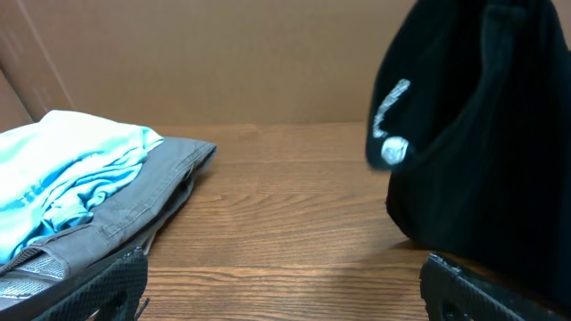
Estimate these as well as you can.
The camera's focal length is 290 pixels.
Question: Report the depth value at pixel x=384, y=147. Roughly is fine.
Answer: The z-distance from the camera to pixel x=384, y=147 is 165 millimetres.

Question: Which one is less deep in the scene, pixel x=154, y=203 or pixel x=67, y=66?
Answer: Looking at pixel x=154, y=203 and pixel x=67, y=66, the camera sits closer to pixel x=154, y=203.

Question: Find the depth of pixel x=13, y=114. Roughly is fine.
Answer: The photo places pixel x=13, y=114 at a depth of 591 millimetres.

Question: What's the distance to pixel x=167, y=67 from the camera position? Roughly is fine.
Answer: The camera sees pixel x=167, y=67 at a depth of 555 millimetres.

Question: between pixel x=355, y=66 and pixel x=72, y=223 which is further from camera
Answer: Given pixel x=355, y=66 and pixel x=72, y=223, the farther one from the lens is pixel x=355, y=66.

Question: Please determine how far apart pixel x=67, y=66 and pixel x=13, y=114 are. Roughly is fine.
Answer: From pixel x=67, y=66 to pixel x=13, y=114 it is 166 millimetres.

